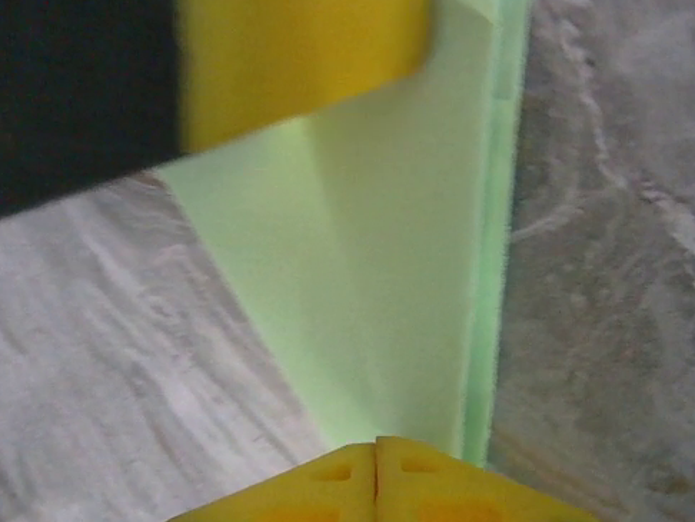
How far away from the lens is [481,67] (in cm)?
7.8

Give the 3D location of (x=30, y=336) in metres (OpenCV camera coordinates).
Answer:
(-0.113, 0.027, 0.203)

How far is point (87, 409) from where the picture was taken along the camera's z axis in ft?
0.622

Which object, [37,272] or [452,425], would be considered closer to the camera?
[452,425]

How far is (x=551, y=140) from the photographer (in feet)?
0.246

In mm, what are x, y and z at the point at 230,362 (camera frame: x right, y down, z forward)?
(-27, 24, 133)

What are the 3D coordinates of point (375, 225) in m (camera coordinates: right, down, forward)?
(0.005, -0.006, 0.096)

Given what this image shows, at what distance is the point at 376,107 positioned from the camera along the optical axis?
89 millimetres

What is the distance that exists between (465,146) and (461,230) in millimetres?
13

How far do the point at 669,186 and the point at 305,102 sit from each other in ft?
0.151

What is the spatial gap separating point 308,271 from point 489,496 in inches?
2.16

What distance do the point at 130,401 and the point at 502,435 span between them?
11.9 cm

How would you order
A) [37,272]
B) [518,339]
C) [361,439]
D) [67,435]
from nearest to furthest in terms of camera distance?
[518,339], [361,439], [37,272], [67,435]

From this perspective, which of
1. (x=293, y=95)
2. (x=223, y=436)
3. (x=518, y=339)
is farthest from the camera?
(x=223, y=436)

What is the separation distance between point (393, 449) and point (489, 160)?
0.150ft

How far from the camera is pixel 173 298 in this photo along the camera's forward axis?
0.463 feet

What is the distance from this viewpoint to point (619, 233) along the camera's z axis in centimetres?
7.3

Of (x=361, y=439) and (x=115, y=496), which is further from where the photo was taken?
(x=115, y=496)

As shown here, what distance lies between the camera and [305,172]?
10.3cm

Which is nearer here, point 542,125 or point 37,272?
point 542,125

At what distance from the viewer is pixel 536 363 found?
0.278 ft

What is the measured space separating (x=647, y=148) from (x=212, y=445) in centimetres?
12.5

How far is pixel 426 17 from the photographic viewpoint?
0.079 meters
